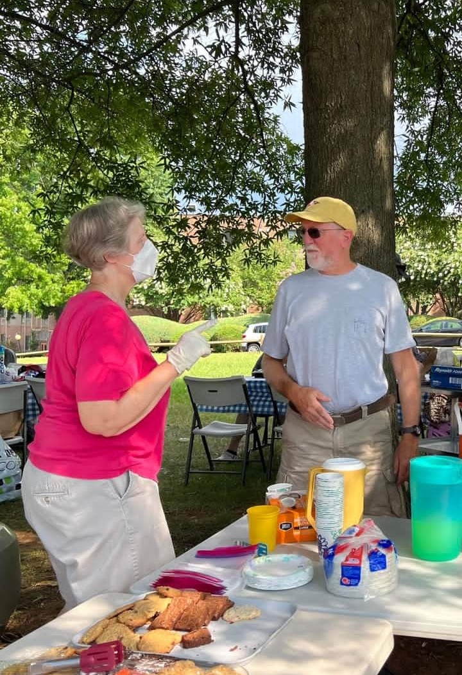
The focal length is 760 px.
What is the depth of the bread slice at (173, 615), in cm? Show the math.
Edge pixels: (150, 627), (196, 599)
Physical size ~ 11.4 cm
Size in the image = sqrt((196 - 150)**2 + (627 - 599)**2) = 54 px
Depth = focal length * physical size / size in the image = 760 * 11.4 / 54 = 160.4 cm
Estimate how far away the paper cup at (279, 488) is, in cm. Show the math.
Edge pixels: (266, 490), (291, 488)
Physical size ~ 7.9 cm
Size in the image = sqrt((291 - 266)**2 + (490 - 488)**2) = 25 px
Depth = focal length * physical size / size in the image = 760 * 7.9 / 25 = 240.2 cm
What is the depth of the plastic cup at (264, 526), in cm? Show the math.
Edge pixels: (259, 505), (259, 555)
Physical size ~ 14.0 cm
Size in the image = 555 - 505 = 50 px
Depth = focal length * physical size / size in the image = 760 * 14.0 / 50 = 212.8 cm
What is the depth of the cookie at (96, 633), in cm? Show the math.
Edge pixels: (106, 618), (83, 645)
Physical size ~ 7.3 cm
Size in the image = sqrt((106 - 83)**2 + (645 - 618)**2) = 35 px
Depth = focal length * physical size / size in the image = 760 * 7.3 / 35 = 158.5 cm
